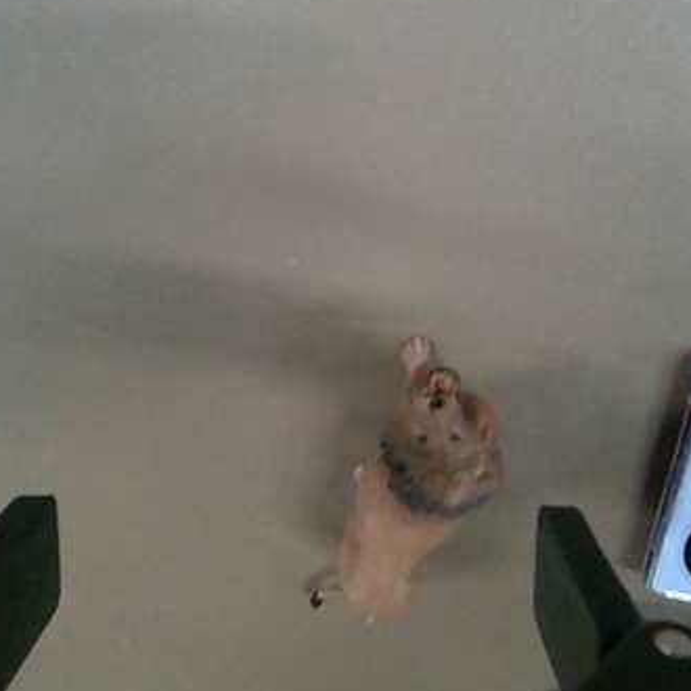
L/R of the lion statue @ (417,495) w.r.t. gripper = right
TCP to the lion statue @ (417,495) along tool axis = 42 mm
